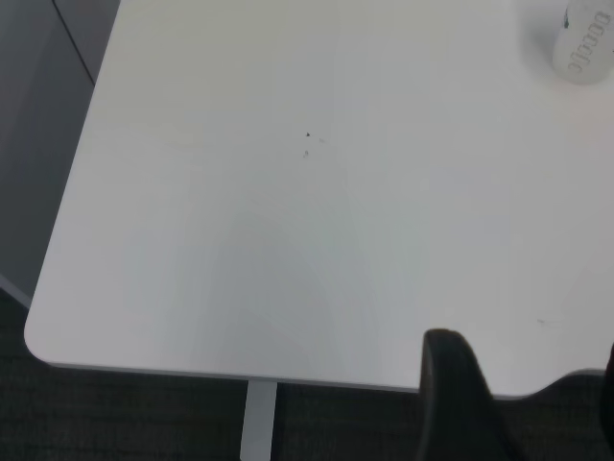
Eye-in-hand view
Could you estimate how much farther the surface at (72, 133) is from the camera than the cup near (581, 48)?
20.9 inches.
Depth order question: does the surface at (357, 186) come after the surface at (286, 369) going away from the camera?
yes
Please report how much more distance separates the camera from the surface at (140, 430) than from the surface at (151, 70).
Around 23.3 inches, I think.
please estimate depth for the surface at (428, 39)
Roughly 24.4 inches.
